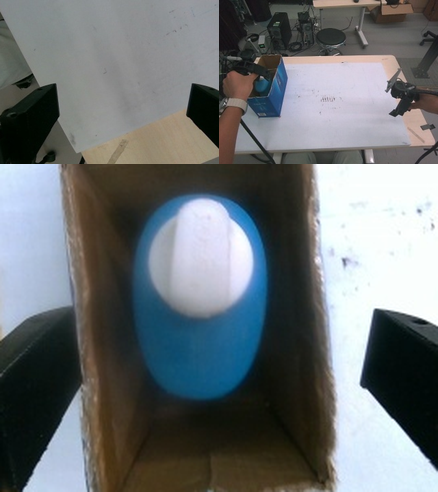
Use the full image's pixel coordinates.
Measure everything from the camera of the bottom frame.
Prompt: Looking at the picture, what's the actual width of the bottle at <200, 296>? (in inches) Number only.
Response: 1.9

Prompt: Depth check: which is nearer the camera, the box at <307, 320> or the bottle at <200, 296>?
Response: bottle

